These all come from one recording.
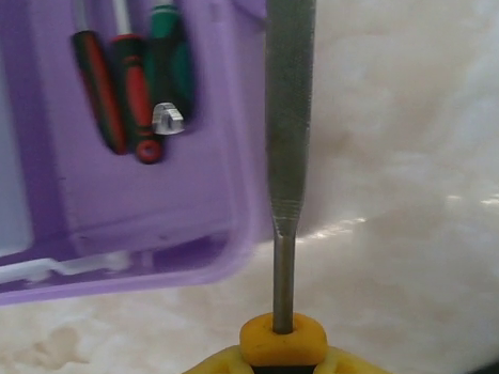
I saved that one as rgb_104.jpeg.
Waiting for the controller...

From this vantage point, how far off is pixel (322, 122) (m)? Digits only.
0.209
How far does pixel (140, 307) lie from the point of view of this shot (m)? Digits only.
0.248
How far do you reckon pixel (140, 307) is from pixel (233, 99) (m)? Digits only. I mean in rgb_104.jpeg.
0.155
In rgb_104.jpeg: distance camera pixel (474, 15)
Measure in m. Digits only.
0.184
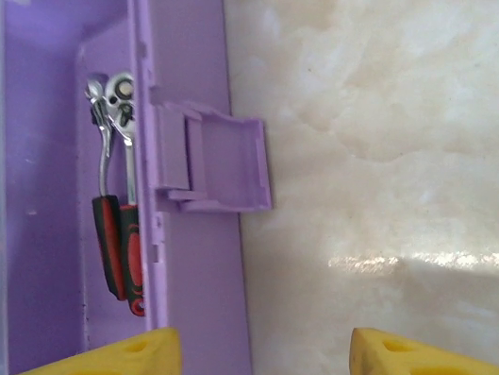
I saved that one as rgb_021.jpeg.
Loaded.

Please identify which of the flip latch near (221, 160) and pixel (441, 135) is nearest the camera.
pixel (441, 135)
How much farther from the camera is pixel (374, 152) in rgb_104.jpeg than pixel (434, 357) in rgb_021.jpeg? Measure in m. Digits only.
0.130
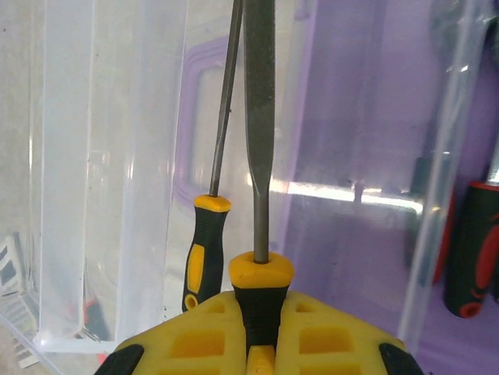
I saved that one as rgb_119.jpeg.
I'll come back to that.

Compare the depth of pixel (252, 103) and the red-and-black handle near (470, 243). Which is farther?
red-and-black handle near (470, 243)
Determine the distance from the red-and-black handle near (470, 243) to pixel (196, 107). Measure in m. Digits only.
0.200
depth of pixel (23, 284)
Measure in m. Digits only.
0.414
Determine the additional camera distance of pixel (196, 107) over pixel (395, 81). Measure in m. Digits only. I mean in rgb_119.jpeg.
0.078
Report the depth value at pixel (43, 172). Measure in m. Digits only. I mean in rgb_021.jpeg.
0.250
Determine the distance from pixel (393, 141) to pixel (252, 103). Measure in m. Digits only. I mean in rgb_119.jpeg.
0.123
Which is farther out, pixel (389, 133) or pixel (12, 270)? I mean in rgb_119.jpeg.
pixel (12, 270)
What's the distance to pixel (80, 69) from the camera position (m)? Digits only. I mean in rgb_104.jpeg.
0.234
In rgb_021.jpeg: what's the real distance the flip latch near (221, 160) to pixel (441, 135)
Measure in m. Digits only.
0.095
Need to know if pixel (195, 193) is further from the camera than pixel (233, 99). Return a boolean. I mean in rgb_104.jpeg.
true
